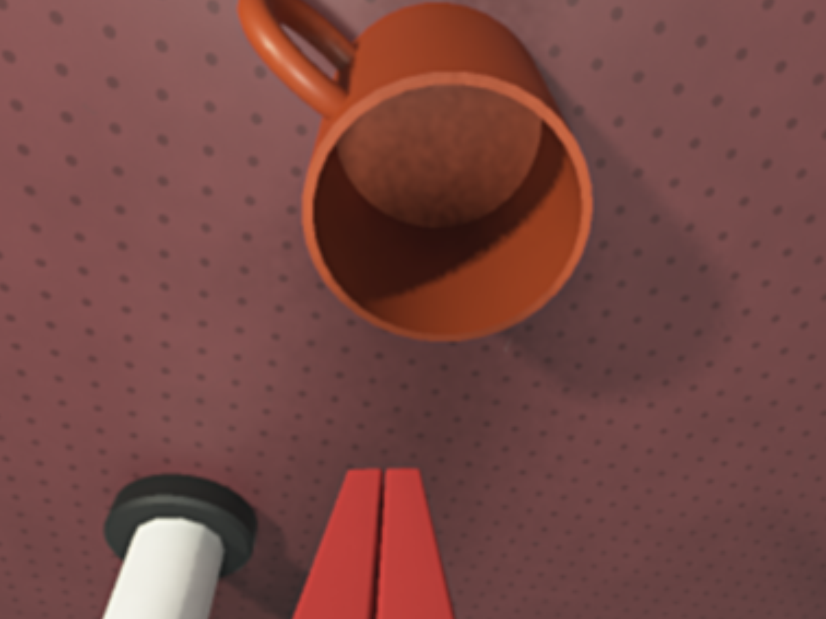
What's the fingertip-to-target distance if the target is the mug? 7 in
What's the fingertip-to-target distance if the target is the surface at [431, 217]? 7 in
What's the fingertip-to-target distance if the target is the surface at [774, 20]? 9 in
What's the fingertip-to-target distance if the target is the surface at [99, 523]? 14 in
